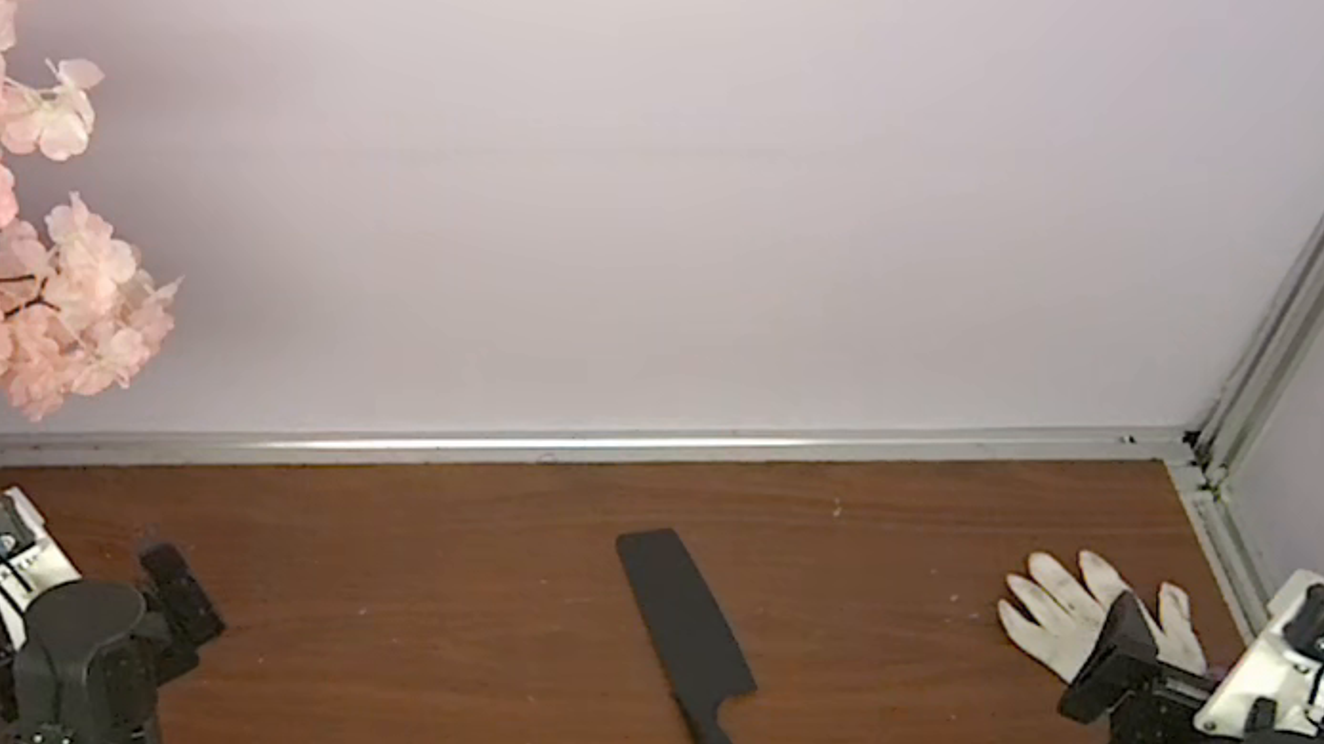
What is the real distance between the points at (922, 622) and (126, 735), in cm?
68.9
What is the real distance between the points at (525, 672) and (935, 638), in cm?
33.6
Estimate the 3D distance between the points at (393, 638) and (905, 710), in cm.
39.8
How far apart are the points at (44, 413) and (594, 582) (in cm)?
49.9
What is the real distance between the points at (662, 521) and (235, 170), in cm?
57.3
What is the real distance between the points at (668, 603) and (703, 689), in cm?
8.8
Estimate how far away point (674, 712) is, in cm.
105.7
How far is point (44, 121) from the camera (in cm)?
68.5
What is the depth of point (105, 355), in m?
0.78
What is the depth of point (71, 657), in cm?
63.1
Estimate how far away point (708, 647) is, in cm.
109.7
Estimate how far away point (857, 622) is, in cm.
110.2
